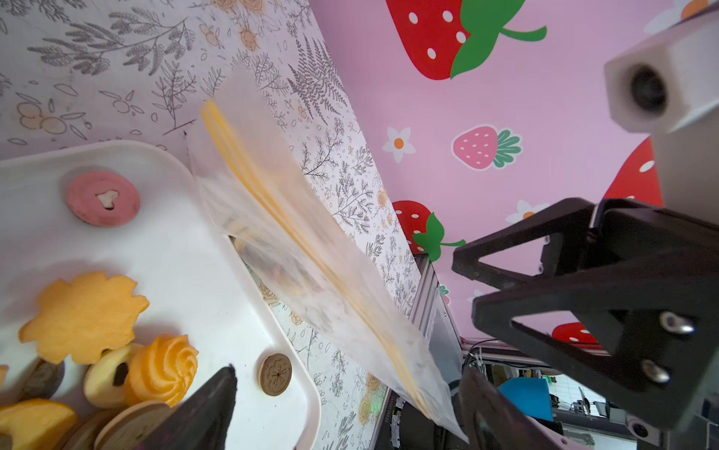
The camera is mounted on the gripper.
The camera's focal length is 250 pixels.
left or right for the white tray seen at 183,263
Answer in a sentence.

Horizontally, the white tray seen at 183,263 is offset from the gripper to the left.

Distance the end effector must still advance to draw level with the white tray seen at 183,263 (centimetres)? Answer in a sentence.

Projected onto the approach axis, the distance from the fingertips to the white tray seen at 183,263 comes to 8.5 cm.

